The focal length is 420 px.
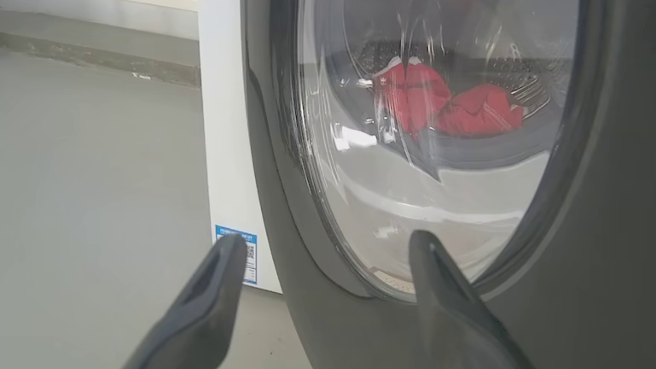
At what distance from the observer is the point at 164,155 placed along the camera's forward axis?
3.432 ft

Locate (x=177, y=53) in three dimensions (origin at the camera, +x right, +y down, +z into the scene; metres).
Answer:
(-0.492, -0.428, 1.400)

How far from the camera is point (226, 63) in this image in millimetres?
490

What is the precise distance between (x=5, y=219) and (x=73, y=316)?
317 mm

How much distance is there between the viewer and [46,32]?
1.471 m

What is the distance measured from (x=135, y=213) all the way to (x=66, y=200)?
15.6 cm

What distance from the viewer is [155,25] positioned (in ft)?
4.925

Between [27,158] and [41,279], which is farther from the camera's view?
[27,158]

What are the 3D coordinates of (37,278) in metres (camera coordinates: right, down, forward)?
(-0.487, 0.159, 0.685)

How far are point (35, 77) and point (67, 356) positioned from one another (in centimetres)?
116.0

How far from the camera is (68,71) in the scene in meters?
1.443

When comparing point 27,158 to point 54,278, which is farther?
point 27,158

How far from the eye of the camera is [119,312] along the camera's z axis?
0.646m

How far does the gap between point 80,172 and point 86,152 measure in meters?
0.098

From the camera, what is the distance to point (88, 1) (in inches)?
59.33

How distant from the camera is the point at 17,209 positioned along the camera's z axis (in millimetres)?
822

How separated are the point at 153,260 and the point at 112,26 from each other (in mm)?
1174

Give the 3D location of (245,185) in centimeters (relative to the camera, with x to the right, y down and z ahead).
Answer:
(-11.3, 0.4, 58.1)

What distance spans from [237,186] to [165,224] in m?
0.329

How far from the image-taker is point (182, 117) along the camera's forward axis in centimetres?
122.9
